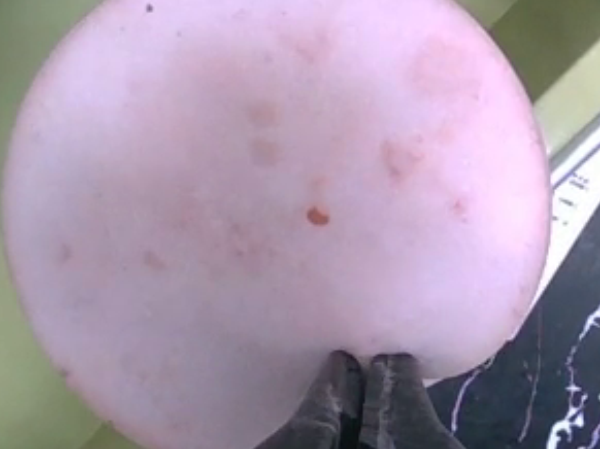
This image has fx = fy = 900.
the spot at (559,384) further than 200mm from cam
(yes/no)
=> yes
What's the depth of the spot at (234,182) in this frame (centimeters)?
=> Roughly 13.7cm from the viewpoint.
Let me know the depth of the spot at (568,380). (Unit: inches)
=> 13.2in.
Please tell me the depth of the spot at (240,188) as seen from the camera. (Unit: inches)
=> Close to 5.4in.
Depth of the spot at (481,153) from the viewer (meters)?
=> Roughly 0.130m.
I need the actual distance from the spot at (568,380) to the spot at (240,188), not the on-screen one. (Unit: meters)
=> They're about 0.238m apart.
